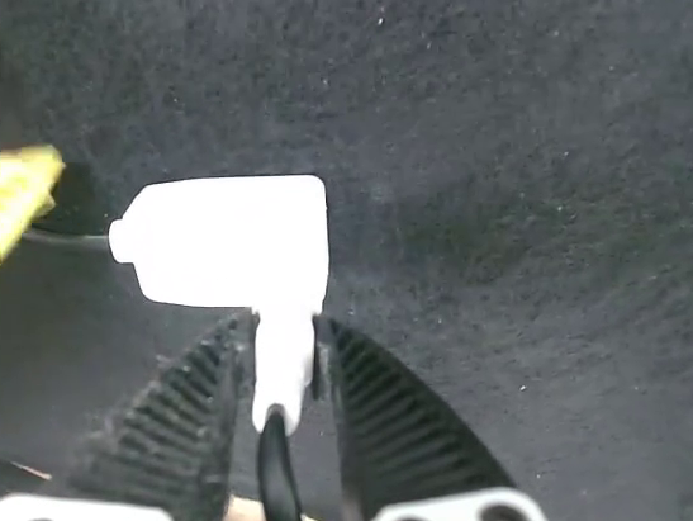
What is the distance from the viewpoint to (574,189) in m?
0.149

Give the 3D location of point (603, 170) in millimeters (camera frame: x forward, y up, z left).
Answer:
(146, 22, -63)

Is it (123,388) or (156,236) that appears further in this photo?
(123,388)

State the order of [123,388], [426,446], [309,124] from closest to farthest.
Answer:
1. [426,446]
2. [309,124]
3. [123,388]

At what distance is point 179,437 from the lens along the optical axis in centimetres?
9.2

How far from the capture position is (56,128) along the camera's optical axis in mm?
143

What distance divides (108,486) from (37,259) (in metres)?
0.107

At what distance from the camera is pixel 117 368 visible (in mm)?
190

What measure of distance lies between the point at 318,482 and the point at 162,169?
13.3 centimetres

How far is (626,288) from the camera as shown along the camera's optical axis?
0.165 metres

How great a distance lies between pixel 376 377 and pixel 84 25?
0.102 metres

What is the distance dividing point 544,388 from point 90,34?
0.163 metres

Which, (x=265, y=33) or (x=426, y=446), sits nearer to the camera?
(x=426, y=446)

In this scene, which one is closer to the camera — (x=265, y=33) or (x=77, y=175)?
(x=265, y=33)

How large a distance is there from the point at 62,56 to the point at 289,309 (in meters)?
0.080

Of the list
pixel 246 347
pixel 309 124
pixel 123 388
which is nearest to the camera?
pixel 246 347

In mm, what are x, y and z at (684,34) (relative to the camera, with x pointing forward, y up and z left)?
(128, 49, -73)

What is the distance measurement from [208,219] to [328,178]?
0.033 meters

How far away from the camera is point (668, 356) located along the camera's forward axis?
179 millimetres

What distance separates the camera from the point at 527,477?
21.2cm

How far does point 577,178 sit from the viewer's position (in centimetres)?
14.7

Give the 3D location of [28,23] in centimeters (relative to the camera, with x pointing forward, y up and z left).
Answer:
(12.9, 5.4, 7.3)

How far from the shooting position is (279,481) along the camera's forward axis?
0.340 feet
